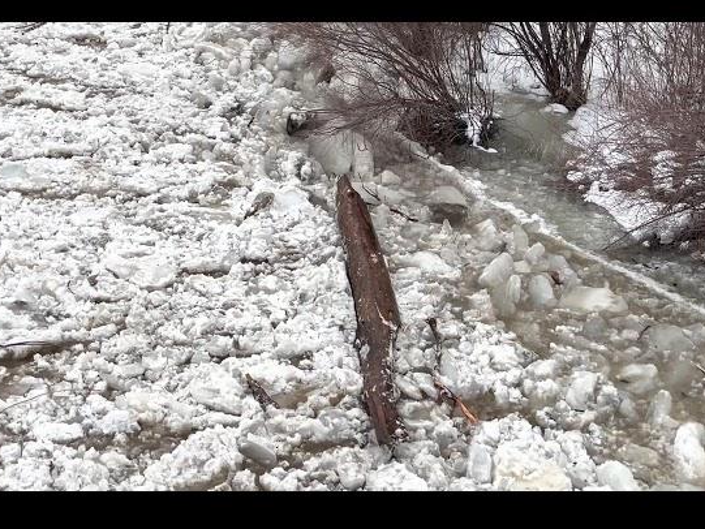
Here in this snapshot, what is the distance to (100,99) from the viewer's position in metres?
6.02

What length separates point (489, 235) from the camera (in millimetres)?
4675

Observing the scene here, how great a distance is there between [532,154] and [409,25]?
1.27 metres

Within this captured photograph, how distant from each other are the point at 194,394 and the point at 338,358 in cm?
67

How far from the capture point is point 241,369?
12.2ft

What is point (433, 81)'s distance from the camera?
5816 mm

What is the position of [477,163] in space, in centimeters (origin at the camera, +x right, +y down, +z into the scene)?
(89, -72, 573)

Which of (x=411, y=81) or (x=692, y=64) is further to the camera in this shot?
(x=411, y=81)

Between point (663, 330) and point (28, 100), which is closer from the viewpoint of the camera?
point (663, 330)

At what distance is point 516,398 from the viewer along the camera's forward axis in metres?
3.58

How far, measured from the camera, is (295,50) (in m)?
6.58

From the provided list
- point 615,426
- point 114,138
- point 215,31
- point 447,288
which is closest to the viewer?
point 615,426

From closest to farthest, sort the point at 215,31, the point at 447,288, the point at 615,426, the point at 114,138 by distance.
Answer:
the point at 615,426 < the point at 447,288 < the point at 114,138 < the point at 215,31

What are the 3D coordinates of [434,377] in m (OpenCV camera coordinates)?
(0.37, 0.51, 3.67)

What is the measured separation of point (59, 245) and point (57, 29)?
11.1 ft

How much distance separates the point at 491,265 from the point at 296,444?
5.16 feet

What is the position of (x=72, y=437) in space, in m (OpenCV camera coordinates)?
(-1.13, 0.70, 3.32)

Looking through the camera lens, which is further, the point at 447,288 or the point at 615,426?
the point at 447,288

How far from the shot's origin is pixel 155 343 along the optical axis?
3.86 meters

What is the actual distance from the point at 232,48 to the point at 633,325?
4263mm

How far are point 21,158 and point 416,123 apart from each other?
266 cm

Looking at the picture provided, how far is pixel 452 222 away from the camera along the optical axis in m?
4.95

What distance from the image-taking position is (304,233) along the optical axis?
4725mm
